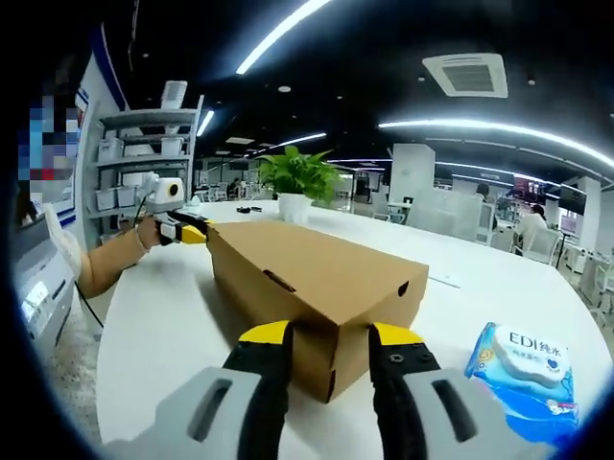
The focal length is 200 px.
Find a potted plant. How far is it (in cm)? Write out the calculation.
Pixel: (301, 179)
Edges: (275, 192), (335, 168)
Apparent span = √((335 - 275)² + (192 - 168)²) = 65 px
Physical span ≈ 27.0 cm
Distance from the camera = focal length · physical span / apparent span = 200 · 27.0 / 65 = 83.1 cm
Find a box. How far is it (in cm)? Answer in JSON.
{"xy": [280, 270], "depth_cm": 15.2}
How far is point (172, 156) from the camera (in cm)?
169.3
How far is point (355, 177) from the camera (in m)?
5.283
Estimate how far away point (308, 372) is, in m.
0.122
